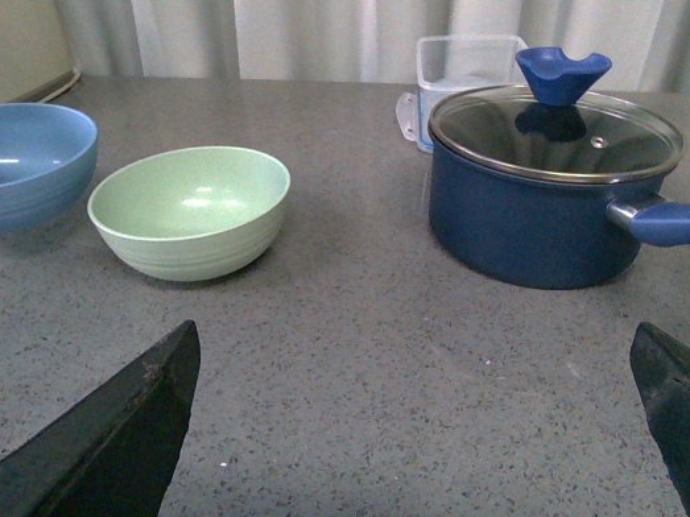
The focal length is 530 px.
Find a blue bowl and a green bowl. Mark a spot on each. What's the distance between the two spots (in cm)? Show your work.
Blue bowl: pixel (16, 161), depth ≈ 42.9 cm
Green bowl: pixel (190, 214), depth ≈ 41.8 cm
Gap across the image ≈ 15.5 cm
Depth gap = 42.9 - 41.8 = 1.1 cm
Distance = √(gap across the image² + depth gap²) = √(15.5² + 1.1²) = 15.5 cm
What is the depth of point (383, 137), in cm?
59.3
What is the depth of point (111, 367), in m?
0.299
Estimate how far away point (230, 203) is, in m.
0.427
